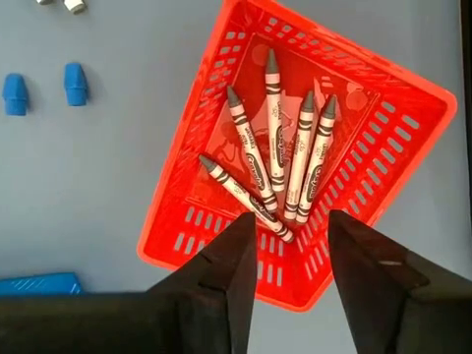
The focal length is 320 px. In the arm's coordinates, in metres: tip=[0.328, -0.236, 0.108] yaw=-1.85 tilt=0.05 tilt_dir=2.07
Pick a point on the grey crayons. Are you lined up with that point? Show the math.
Grey crayons: pixel (276, 147)
Going straight down, the gripper lands at: (285, 142)
Error right in the image ~ -0.005 m
Error up in the image ~ -0.004 m
Image right, in the arm's axes = (cos(yaw), sin(yaw)) = (cos(-1.85), sin(-1.85)) = (-0.276, -0.961)
Image up, in the arm's axes = (-sin(yaw), cos(yaw)) = (0.961, -0.276)
Move = error right * image right + error up * image up = -0.005 * (-0.276, -0.961) + (-0.004) * (0.961, -0.276) = (-0.002, 0.006) m
Target = tip + move = (0.328, -0.236) + (-0.002, 0.006) = (0.326, -0.230) m
Length of the move = sqrt((-0.002)**2 + 0.006**2) = 0.006 m
Lined up (within 0.02 m)? 0.006 < 0.02, so yes
